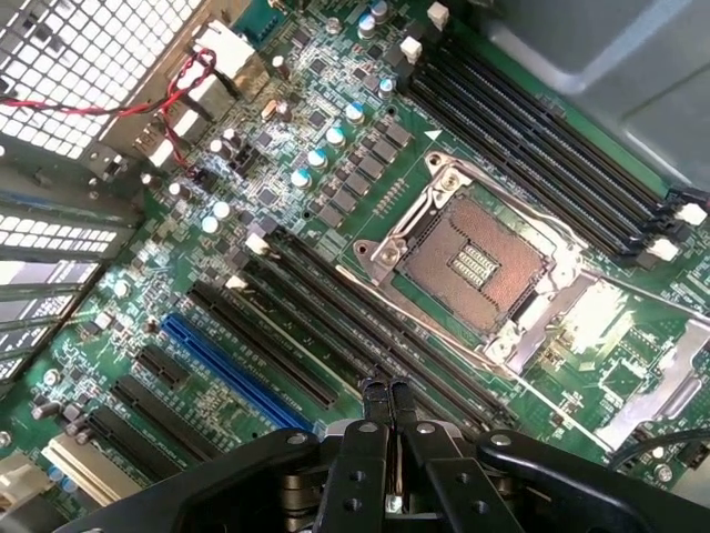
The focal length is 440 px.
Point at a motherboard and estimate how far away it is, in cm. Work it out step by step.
Location: (391, 211)
Opposite edges: (113, 263), (698, 204)
Size in pixels = sqrt((698 - 113)**2 + (263 - 204)**2) = 588 px
Real size ~ 28.1 cm
Depth = focal length * real size / size in pixels = 440 * 28.1 / 588 = 21.0 cm
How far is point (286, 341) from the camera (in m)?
0.219
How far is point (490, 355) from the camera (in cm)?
20.8
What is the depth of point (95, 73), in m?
0.163
